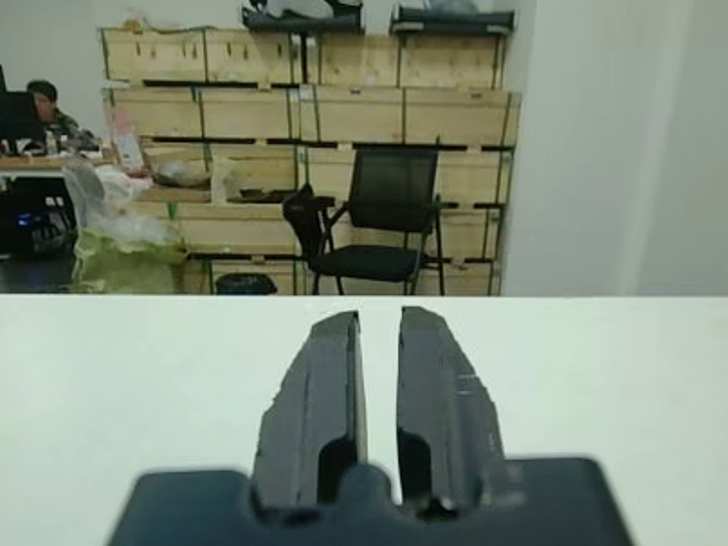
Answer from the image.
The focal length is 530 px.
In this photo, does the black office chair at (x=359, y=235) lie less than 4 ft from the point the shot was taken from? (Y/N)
N
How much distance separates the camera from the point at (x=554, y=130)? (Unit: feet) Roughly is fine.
9 ft
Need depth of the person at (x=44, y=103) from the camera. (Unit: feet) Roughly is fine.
12 ft
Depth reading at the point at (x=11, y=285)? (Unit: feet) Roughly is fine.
11 ft
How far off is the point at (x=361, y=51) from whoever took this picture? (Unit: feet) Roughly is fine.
10 ft
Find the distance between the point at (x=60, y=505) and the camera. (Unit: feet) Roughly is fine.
1 ft
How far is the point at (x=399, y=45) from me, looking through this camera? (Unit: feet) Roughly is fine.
10 ft
